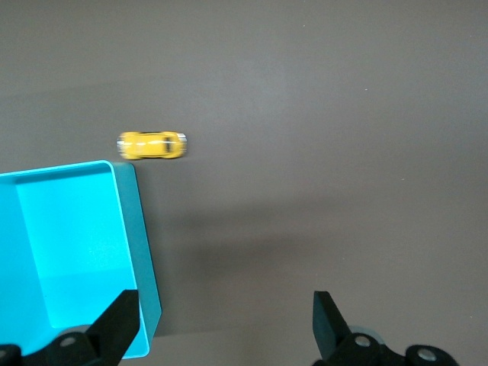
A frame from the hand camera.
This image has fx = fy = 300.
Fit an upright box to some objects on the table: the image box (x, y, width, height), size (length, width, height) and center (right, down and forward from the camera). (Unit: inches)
- yellow toy car: [117, 131, 70, 28]; [4.7, 1.8, 0.7]; [-6.4, -2.6, 20.4] in

